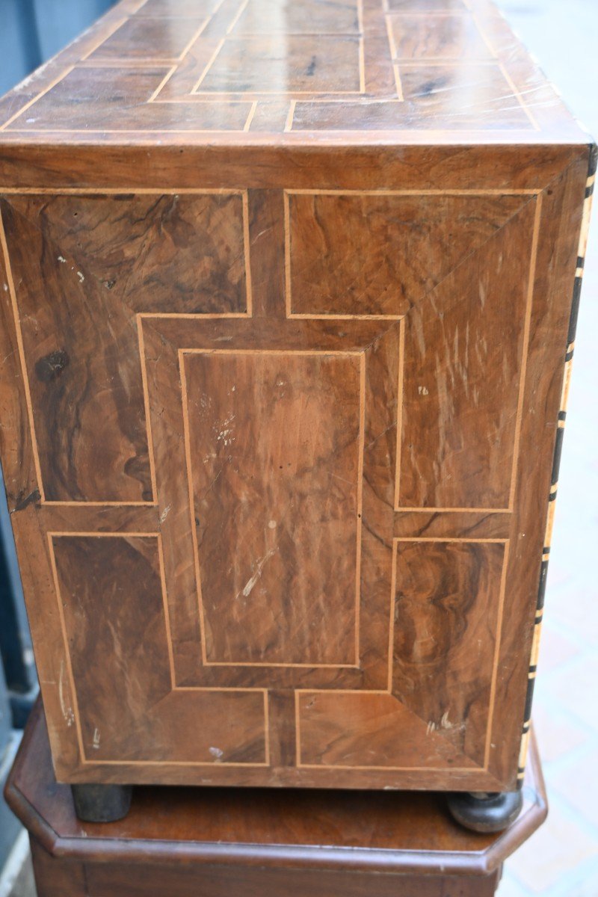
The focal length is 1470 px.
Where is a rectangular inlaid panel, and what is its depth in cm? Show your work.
Pixel: (277, 503)
Edge pixels: (269, 353), (282, 662)
Size in pixels = √((282 − 269)² + (662 − 353)²) = 309 px
Actual size ≈ 20.7 cm
Depth = focal length × actual size ÷ size in pixels = 1470 × 20.7 ÷ 309 = 98.5 cm
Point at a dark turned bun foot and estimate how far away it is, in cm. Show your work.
Pixel: (485, 809)
Edge pixels: (450, 810), (520, 809)
Size in pixels = √((520 − 450)² + (810 − 809)²) = 70 px
Actual size ≈ 5.1 cm
Depth = focal length × actual size ÷ size in pixels = 1470 × 5.1 ÷ 70 = 107.1 cm
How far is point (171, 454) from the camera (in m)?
0.972
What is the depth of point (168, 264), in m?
0.920
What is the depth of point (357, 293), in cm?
92.3
